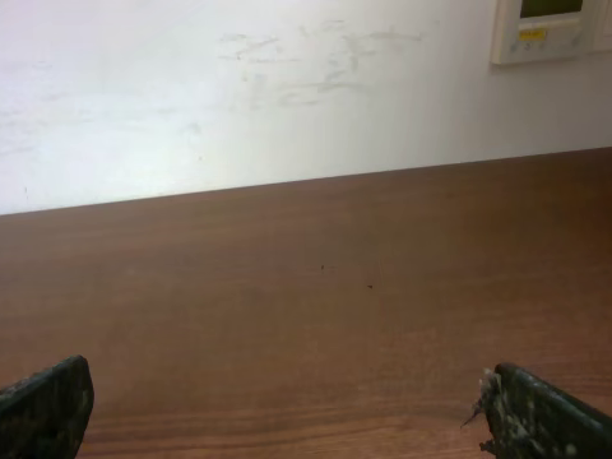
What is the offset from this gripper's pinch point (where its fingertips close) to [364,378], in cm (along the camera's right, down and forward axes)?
(4.5, 7.4, 20.8)

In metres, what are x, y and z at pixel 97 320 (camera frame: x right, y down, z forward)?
(-0.195, 0.085, 0.380)

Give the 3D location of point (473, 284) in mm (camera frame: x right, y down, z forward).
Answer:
(155, 51, 386)

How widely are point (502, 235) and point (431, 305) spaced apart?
15.2cm

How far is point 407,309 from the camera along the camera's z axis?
0.36 metres

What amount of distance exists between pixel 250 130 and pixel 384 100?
0.19m

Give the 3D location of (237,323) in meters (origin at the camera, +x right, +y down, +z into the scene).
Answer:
(-0.060, 0.083, 0.365)

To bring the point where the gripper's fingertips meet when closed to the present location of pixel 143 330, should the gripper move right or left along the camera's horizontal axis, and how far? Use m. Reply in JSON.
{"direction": "left", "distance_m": 0.141}

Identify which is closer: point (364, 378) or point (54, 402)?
point (54, 402)

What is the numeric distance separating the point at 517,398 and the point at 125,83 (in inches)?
22.75

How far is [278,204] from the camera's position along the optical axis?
1.855 feet

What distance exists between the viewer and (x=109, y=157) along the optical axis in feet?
1.91

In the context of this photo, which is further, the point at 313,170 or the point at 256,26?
the point at 313,170

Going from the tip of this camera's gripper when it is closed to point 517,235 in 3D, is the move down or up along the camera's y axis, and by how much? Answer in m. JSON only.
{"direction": "up", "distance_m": 0.028}

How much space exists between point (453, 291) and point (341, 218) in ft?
0.58

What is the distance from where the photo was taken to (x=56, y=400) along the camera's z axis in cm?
7.9

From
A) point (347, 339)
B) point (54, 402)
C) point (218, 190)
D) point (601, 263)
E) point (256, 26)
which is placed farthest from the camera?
point (218, 190)

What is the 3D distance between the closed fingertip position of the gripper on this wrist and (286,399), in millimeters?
215

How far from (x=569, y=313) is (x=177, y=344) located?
32.7 centimetres

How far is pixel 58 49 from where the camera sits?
0.51m

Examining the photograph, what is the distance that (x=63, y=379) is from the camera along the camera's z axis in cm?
8.1

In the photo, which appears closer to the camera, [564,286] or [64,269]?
[564,286]

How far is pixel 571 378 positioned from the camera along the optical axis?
0.954ft

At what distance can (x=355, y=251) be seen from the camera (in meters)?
0.45

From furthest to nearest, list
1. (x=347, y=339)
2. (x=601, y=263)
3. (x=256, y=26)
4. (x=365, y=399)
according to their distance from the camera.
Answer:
(x=256, y=26), (x=601, y=263), (x=347, y=339), (x=365, y=399)

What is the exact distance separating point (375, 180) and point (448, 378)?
359 mm

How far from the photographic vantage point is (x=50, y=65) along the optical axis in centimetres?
51.6
